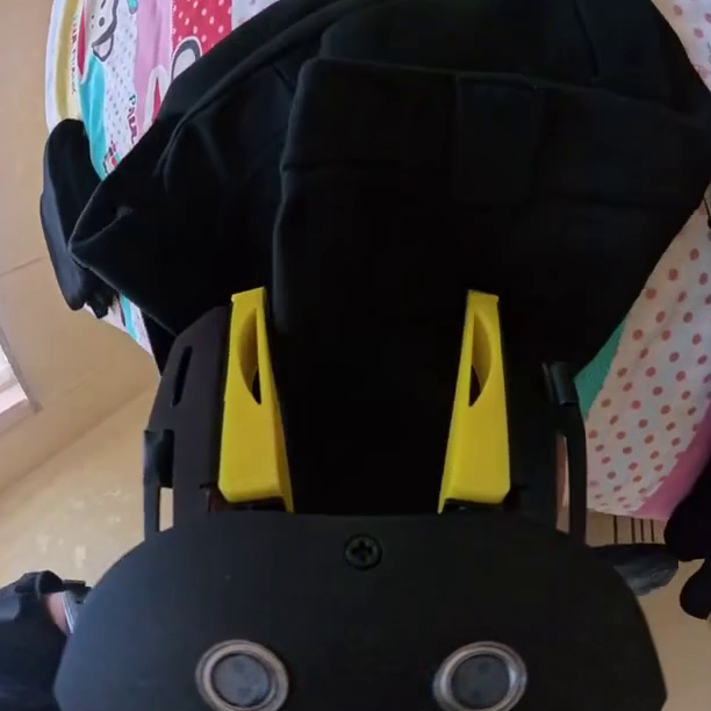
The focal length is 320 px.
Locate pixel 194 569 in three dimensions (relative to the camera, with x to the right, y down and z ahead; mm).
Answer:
(-28, 38, 47)

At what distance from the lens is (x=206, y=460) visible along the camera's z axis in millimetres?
70

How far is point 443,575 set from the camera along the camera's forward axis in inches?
1.84

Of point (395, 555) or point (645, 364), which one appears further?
point (645, 364)

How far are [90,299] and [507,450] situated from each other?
612 mm

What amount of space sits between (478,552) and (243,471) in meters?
0.049

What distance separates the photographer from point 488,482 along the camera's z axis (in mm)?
65

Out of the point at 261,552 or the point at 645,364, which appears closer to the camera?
the point at 261,552

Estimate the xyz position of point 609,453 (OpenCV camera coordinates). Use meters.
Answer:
(0.190, 0.082, 0.199)

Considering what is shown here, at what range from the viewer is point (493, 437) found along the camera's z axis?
7.2 cm

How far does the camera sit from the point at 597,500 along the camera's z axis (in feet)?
0.739

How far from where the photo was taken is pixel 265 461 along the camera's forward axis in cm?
6.9

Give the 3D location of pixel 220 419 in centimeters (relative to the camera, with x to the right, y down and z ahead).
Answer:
(-3.4, 1.7, 7.7)

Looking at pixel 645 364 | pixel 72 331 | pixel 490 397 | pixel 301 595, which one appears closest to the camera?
pixel 301 595

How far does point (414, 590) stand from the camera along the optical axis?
1.79 inches

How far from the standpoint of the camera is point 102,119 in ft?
0.944

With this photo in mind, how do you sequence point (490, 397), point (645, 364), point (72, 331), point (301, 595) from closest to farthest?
point (301, 595)
point (490, 397)
point (645, 364)
point (72, 331)

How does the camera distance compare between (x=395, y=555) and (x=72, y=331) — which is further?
(x=72, y=331)

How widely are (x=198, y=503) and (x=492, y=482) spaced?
0.062 metres

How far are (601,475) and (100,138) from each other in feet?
2.277

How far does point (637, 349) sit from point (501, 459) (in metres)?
0.170

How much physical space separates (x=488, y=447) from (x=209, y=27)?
0.343 meters

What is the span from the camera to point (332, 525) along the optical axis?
0.054 m
